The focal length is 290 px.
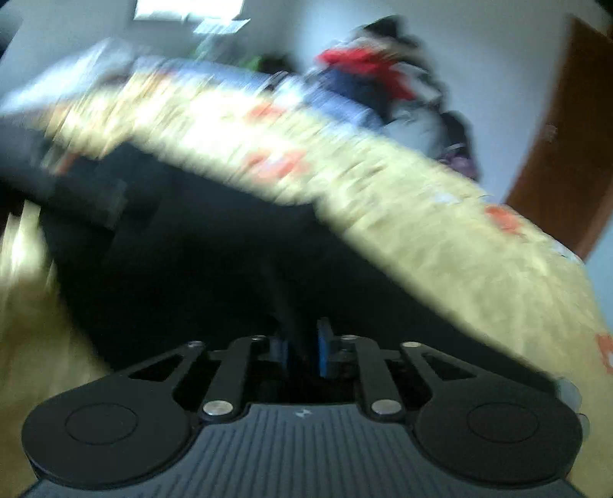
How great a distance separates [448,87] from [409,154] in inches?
73.96

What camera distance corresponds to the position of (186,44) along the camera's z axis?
1.720 metres

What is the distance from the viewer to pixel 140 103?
536 mm

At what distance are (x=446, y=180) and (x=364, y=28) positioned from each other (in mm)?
1879

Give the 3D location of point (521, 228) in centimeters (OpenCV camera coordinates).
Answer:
(44.9, -6.0, 46.7)

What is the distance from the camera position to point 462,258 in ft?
1.054

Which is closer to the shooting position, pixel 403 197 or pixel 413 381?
pixel 413 381

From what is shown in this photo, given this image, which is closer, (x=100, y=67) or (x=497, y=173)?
(x=100, y=67)

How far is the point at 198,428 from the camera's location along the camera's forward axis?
0.050 meters

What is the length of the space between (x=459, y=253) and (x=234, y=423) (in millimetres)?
351

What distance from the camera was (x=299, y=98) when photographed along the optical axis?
0.897 m

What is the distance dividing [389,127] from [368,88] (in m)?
0.298

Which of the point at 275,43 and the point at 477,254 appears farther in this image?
the point at 275,43

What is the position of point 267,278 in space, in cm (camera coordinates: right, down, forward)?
(-2.5, 1.4, 18.6)

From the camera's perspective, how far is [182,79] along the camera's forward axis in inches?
29.75

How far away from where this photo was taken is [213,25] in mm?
1671

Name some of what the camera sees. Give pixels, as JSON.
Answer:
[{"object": "pants", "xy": [191, 249]}]

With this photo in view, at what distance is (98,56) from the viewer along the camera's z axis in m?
0.756
